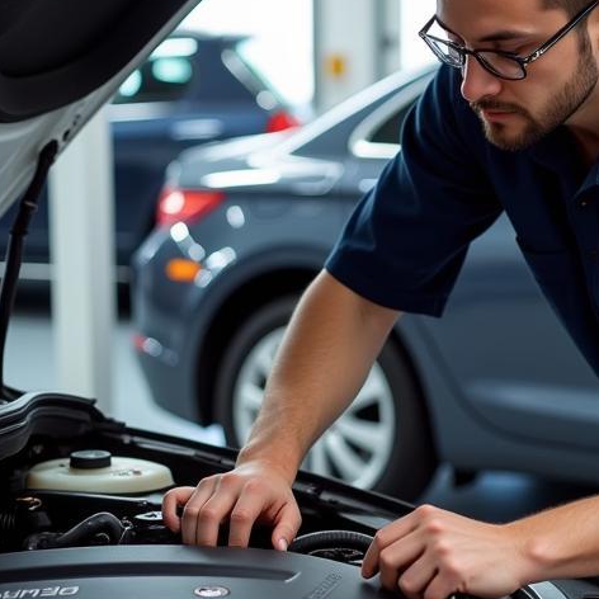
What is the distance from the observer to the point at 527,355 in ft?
11.4

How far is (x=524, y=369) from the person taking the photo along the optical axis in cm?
350

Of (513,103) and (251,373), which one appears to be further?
(251,373)

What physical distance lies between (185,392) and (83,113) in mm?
2173

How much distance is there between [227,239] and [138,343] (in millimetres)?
437

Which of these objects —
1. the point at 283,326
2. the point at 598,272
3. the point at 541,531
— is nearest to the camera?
the point at 541,531

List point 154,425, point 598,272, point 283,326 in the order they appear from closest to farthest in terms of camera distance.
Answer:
point 598,272 → point 283,326 → point 154,425

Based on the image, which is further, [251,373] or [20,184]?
[251,373]

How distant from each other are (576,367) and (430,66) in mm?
1006

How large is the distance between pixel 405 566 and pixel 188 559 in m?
0.20

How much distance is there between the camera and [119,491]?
1.72m

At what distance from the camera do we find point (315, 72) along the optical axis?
11.5 metres

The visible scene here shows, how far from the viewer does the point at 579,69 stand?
1593 mm

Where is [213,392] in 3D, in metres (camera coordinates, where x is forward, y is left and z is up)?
(4.08, 0.22, -0.25)

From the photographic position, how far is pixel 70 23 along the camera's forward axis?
70.8 inches

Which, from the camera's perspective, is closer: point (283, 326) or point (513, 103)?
point (513, 103)

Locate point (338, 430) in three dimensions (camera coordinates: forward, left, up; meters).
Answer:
(3.84, -0.10, -0.33)

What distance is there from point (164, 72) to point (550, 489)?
350 cm

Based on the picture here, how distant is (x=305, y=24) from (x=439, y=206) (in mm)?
9916

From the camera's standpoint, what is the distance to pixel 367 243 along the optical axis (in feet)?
6.34

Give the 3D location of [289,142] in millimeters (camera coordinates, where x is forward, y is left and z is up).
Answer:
(4087, 25, 419)

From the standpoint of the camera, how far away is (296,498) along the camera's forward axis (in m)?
1.78

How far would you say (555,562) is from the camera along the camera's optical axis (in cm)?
137
